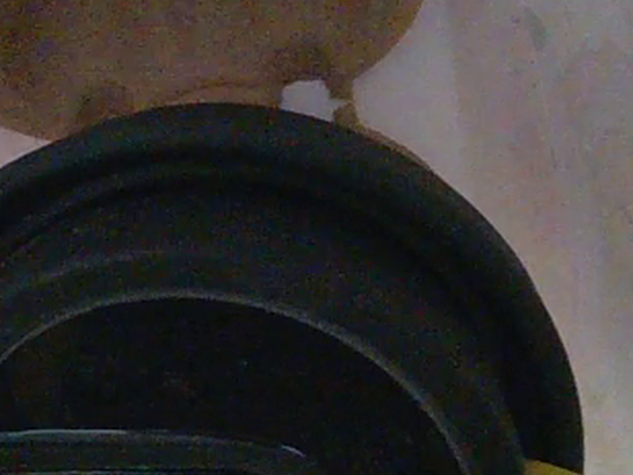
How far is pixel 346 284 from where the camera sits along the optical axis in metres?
0.076

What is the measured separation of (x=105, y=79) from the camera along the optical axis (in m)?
0.164

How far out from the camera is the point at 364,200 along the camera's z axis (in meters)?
0.089

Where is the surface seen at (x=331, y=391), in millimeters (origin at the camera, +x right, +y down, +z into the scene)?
(1, 15, 80)

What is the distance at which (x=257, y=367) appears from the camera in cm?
7.9

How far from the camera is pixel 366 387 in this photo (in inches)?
3.14

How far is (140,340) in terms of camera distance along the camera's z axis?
0.255ft

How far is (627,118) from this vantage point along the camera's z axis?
0.626 ft

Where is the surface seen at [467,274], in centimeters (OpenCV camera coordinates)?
(1.6, 0.4, 9.3)

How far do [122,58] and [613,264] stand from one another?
12.4 centimetres

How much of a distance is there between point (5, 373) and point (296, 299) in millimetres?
30

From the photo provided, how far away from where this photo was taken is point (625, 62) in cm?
18.7

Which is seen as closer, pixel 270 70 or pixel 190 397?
pixel 190 397

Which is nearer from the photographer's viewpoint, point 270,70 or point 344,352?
point 344,352

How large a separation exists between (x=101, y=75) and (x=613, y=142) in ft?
0.381

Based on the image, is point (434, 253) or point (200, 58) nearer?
point (434, 253)

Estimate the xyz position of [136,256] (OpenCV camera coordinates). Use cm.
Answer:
(-1.7, 0.2, 7.3)

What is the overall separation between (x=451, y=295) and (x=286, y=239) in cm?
2.5

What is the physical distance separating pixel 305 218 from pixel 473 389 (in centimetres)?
2.4

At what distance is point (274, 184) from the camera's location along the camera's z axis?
0.088 m
